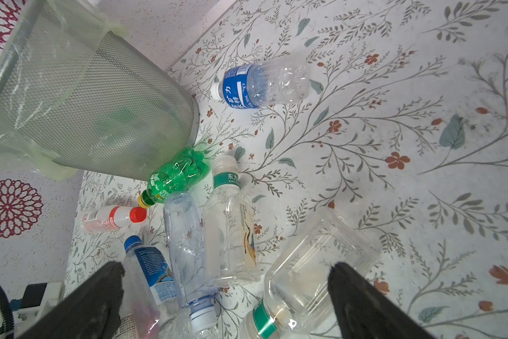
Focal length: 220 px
The lateral move that lines the hand up with the red cap at x=138, y=215 is 195 millimetres left.
Projected onto the approach axis, the distance from the fingertips to the bottle at x=269, y=82 comes to 281 millimetres.
Viewed through the wrist-mounted camera, the bottle at x=269, y=82 is displaced vertically from the gripper's boresight by 29 millimetres up.
